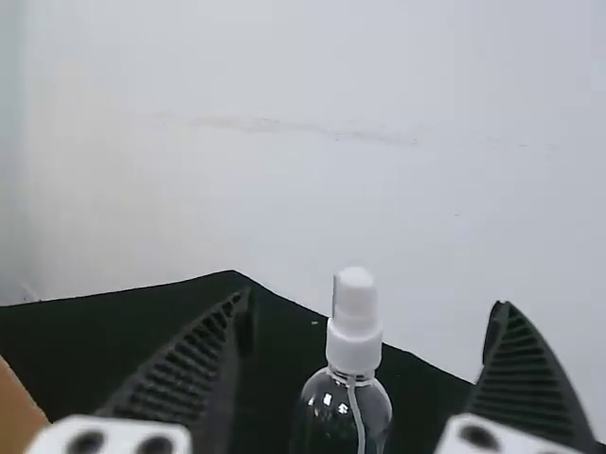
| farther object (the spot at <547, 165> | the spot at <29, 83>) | The spot at <29, 83> |
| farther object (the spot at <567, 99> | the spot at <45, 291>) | The spot at <45, 291> |
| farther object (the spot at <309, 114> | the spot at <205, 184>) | The spot at <205, 184> |
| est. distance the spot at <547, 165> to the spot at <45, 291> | 111.7 cm |
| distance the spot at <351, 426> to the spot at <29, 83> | 102.0 cm |
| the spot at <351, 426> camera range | 17.2 cm |
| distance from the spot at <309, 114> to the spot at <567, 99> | 25.2 cm |
